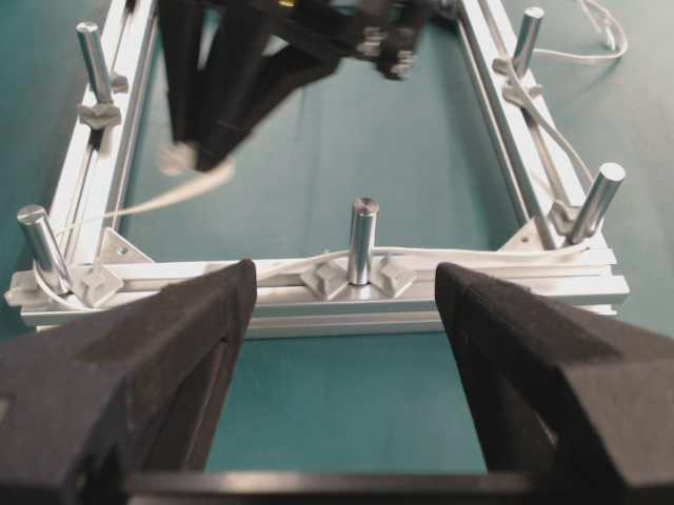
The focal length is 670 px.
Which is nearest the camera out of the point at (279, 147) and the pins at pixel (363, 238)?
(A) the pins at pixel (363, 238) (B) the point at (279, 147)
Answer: (A) the pins at pixel (363, 238)
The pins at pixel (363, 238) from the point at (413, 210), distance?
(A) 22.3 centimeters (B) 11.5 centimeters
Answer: (B) 11.5 centimeters
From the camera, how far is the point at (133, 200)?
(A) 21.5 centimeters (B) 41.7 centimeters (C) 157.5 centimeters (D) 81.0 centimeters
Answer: (B) 41.7 centimeters
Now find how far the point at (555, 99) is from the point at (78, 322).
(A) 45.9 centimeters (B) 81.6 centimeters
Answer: (A) 45.9 centimeters
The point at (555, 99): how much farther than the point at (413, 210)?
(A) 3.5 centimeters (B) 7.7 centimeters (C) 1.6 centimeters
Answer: (B) 7.7 centimeters
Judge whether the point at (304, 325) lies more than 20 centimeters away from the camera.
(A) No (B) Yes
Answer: (B) Yes
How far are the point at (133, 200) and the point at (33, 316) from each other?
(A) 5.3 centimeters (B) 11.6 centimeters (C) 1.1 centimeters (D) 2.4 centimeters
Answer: (B) 11.6 centimeters
